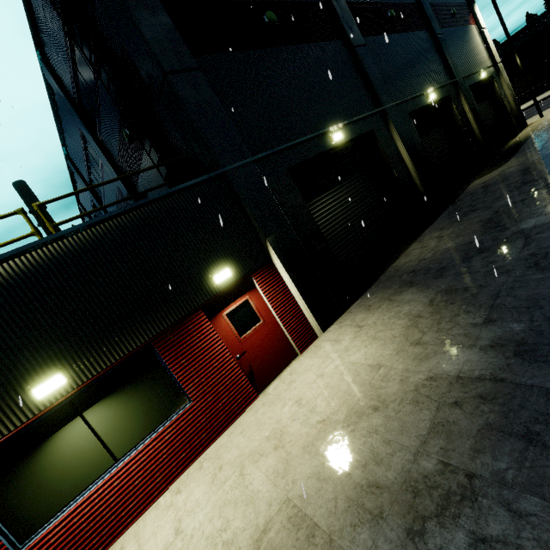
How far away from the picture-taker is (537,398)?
9.78 feet

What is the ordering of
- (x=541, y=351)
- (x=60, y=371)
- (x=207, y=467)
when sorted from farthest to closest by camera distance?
(x=207, y=467) → (x=60, y=371) → (x=541, y=351)

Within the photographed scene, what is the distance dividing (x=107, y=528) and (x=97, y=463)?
40.5 inches

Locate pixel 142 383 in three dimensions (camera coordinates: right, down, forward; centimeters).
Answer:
(-260, 213, 539)

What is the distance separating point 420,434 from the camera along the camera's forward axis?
334 cm

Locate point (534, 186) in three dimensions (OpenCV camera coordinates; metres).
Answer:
(8.09, -2.74, 8.56)

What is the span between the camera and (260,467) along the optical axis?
4.29 metres

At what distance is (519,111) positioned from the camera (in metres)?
19.7

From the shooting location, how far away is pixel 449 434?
10.3 ft

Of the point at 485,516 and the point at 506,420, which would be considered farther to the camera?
the point at 506,420

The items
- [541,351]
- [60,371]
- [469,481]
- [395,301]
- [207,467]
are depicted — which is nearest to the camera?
[469,481]

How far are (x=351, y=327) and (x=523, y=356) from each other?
3.53 metres

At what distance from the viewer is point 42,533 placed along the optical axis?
426 centimetres

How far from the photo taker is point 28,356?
454 centimetres

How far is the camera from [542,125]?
17219 mm

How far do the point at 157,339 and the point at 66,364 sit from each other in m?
1.49

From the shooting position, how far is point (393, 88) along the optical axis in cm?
1184

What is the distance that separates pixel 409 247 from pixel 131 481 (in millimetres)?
10073

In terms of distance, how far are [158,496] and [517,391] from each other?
5.99 metres

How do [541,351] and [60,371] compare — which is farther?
[60,371]

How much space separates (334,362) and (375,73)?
11490 millimetres

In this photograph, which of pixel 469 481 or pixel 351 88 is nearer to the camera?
pixel 469 481

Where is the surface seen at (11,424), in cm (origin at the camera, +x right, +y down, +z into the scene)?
(-412, 233, 430)
